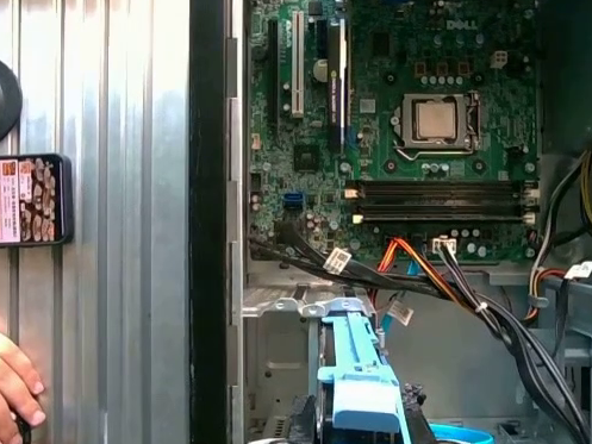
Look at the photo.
State how much farther from the camera pixel column 522, row 38 is than pixel column 229, row 356. Answer in cm. A rough figure will do. Answer in JSON.
=> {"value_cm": 14}
Estimate the distance from the camera to pixel column 466, row 189. Answer in cm. A rough figure will do. Answer in JSON.
=> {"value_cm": 38}
Measure the straight-line distance from pixel column 394, row 51 to pixel column 466, row 189. Answer in cm. A rough figure will do. Answer in JSON.
=> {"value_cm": 13}
Does the camera see pixel column 497, row 419 from a shorter distance than pixel column 363, row 277? Answer in JSON.
=> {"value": false}
Need depth of pixel column 394, row 51 from the camera. Answer in cm. A rough figure will do. Answer in JSON.
=> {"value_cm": 39}
